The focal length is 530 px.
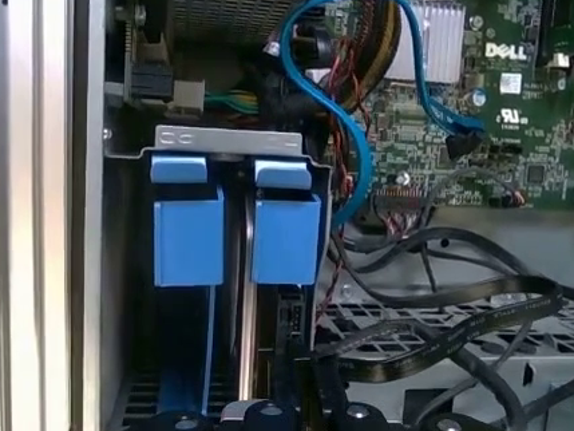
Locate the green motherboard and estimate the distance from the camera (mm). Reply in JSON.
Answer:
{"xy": [526, 87], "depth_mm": 320}

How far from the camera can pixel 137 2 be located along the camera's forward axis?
0.17 meters

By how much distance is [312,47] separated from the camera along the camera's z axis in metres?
0.26

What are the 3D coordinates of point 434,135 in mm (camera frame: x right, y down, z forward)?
(85, -46, 312)

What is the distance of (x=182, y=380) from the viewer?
23.6 centimetres

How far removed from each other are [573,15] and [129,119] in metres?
0.26

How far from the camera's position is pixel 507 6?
1.017 feet

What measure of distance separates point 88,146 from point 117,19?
48 mm

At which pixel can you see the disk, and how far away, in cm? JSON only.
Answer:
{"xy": [248, 329], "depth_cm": 17.1}

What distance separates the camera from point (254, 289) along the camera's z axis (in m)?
0.17

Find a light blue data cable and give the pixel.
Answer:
[364, 166]

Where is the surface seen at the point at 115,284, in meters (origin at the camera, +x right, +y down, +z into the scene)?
(-0.059, 0.024, 0.180)

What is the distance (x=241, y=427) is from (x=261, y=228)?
0.07 meters

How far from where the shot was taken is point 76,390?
146mm

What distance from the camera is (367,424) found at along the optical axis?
10.2 centimetres

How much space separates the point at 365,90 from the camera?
245 millimetres

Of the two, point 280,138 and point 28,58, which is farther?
point 28,58

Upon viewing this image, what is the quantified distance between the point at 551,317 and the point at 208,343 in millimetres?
218

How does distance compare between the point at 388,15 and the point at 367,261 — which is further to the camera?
the point at 367,261

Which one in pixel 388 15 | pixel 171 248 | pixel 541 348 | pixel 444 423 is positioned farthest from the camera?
pixel 541 348

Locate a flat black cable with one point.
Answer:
(464, 293)
